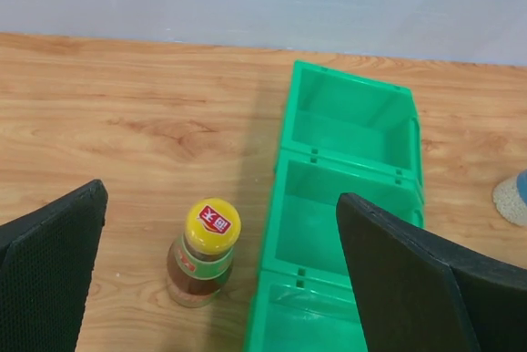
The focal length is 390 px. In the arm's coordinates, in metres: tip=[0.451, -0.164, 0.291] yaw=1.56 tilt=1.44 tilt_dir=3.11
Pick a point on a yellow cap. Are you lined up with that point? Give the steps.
Yellow cap: at (214, 225)
Going straight down, the gripper lands at: (190, 297)
Offset right in the image ≈ 0.006 m
Offset up in the image ≈ 0.020 m
Image right, in the arm's axes = (cos(yaw), sin(yaw)) = (cos(1.56), sin(1.56)) = (0.011, 1.000)
Image up, in the arm's axes = (-sin(yaw), cos(yaw)) = (-1.000, 0.011)
Move = offset right · image right + offset up · image up = 0.006 · (0.011, 1.000) + 0.020 · (-1.000, 0.011) = (-0.020, 0.006) m
New position = tip + move = (0.451, -0.164) + (-0.020, 0.006) = (0.431, -0.158) m
Length of the move = √((-0.020)² + 0.006²) = 0.021 m
Lined up (within 0.02 m)? 0.021 ≥ 0.02, so no
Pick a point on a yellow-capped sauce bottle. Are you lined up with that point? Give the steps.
Yellow-capped sauce bottle: at (200, 253)
Going straight down, the gripper lands at: (190, 297)
Offset right in the image ≈ 0.000 m
Offset up in the image ≈ 0.008 m
Image right, in the arm's axes = (cos(yaw), sin(yaw)) = (cos(1.56), sin(1.56)) = (0.011, 1.000)
Image up, in the arm's axes = (-sin(yaw), cos(yaw)) = (-1.000, 0.011)
Move = offset right · image right + offset up · image up = 0.000 · (0.011, 1.000) + 0.008 · (-1.000, 0.011) = (-0.008, 0.000) m
New position = tip + move = (0.451, -0.164) + (-0.008, 0.000) = (0.443, -0.164) m
Length of the move = √((-0.008)² + 0.000²) = 0.008 m
Lined up (within 0.02 m)? 0.008 < 0.02, so yes
